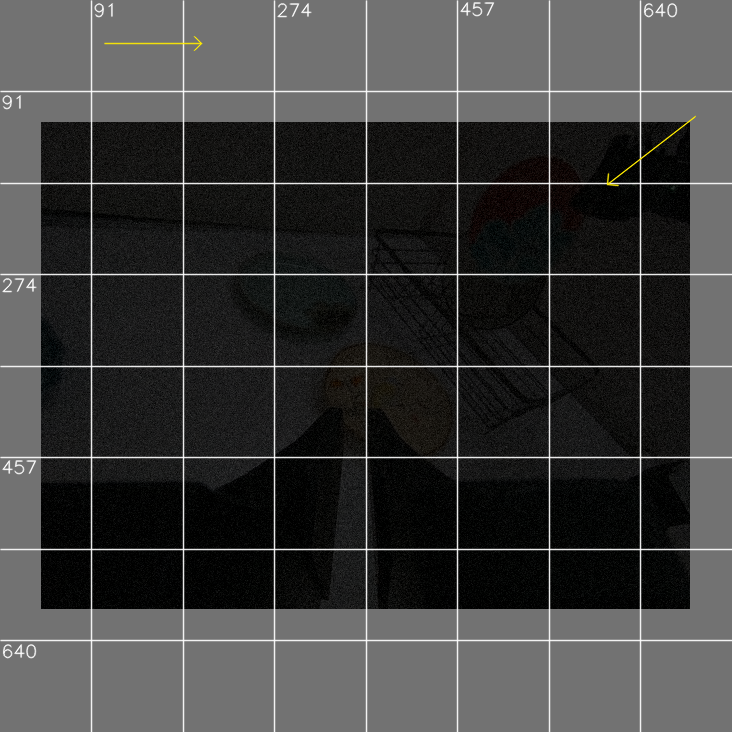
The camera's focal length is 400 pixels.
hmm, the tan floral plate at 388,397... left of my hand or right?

From what I can see, right.

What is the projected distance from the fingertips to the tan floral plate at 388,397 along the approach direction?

Close to 25.2 centimeters.

